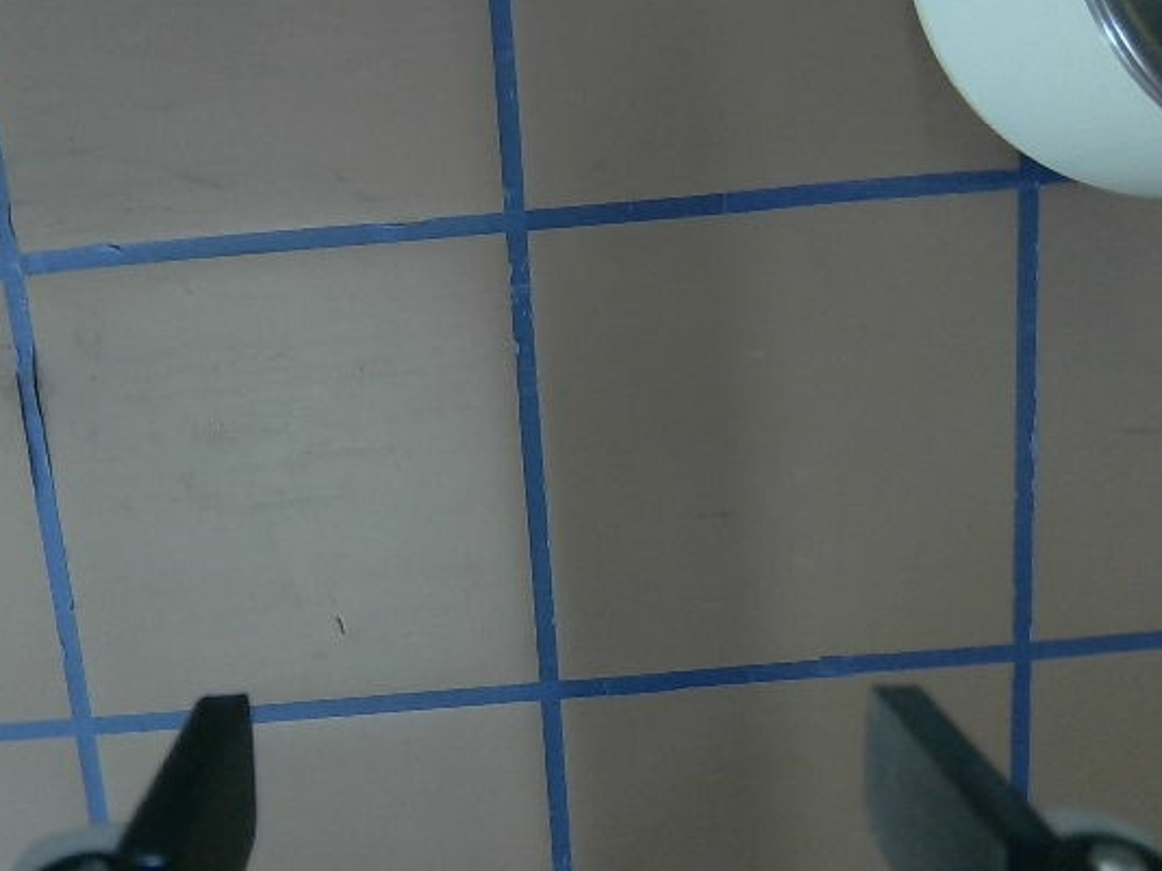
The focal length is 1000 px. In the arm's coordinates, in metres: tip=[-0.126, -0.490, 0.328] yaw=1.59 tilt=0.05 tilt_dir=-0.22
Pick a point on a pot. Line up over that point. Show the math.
Pot: at (1043, 29)
Spot straight below the gripper: (507, 367)
Offset right in the image: about 0.190 m
Offset up in the image: about 0.139 m
Image right, in the arm's axes = (cos(yaw), sin(yaw)) = (cos(1.59), sin(1.59)) = (-0.019, 1.000)
Image up, in the arm's axes = (-sin(yaw), cos(yaw)) = (-1.000, -0.019)
Move = offset right * image right + offset up * image up = 0.190 * (-0.019, 1.000) + 0.139 * (-1.000, -0.019) = (-0.143, 0.187) m
Target = tip + move = (-0.126, -0.490) + (-0.143, 0.187) = (-0.269, -0.303) m
Distance to move = sqrt((-0.143)^2 + 0.187^2) = 0.235 m
Lined up to begin with (within 0.02 m)? 0.235 >= 0.02, so no
